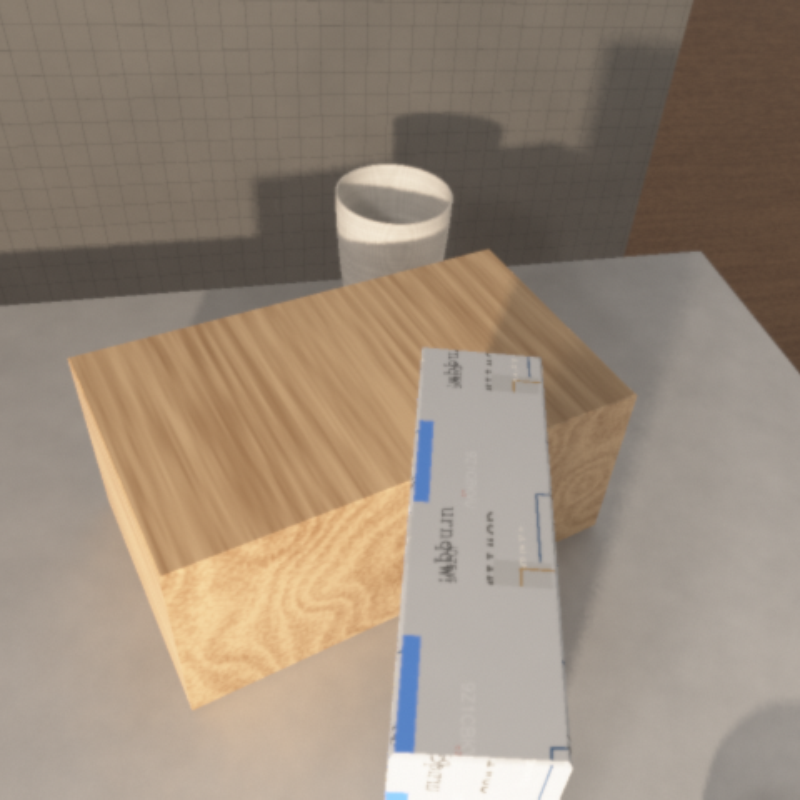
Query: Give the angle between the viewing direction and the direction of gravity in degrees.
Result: around 46 deg
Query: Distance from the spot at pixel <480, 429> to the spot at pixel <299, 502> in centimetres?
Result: around 13.4 centimeters
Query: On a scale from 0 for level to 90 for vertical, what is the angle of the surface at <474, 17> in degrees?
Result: around 90 deg
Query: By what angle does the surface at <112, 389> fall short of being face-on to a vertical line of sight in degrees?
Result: around 0 deg
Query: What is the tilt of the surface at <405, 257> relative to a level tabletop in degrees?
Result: around 87 deg
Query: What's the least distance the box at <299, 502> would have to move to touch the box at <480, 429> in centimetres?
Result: around 3.3 centimeters
